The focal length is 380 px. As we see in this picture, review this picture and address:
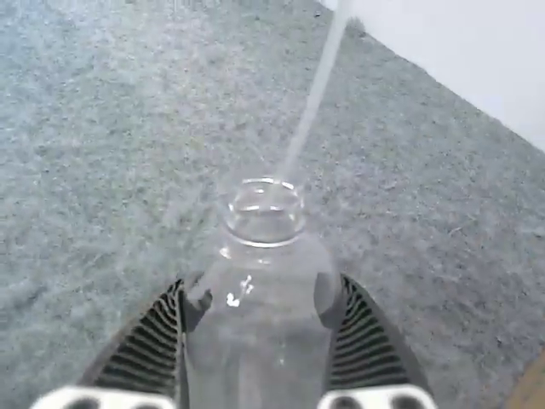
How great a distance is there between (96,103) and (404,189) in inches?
10.14

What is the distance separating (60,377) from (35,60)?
10.72 inches

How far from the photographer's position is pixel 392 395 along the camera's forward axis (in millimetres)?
77

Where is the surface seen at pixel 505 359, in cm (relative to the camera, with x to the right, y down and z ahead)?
(13.6, 9.3, 23.2)

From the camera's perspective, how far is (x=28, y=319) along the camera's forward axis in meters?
0.210

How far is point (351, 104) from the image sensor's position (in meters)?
0.362

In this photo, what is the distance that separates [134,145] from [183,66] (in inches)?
4.17

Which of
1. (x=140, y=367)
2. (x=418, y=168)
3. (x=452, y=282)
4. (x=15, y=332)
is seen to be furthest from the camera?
(x=418, y=168)

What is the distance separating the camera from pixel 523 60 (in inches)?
14.03

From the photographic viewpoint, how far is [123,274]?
232 millimetres

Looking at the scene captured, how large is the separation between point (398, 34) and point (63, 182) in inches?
14.27

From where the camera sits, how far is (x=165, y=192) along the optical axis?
27.3 centimetres

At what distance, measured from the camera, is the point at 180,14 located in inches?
15.94

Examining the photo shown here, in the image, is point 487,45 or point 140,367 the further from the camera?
point 487,45

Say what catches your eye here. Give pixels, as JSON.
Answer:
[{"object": "open clear bottle", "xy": [260, 247]}]

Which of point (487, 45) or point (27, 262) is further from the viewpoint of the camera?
point (487, 45)

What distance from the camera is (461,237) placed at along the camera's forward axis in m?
0.284

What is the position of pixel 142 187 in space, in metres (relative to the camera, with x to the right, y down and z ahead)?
(-0.097, -0.012, 0.272)
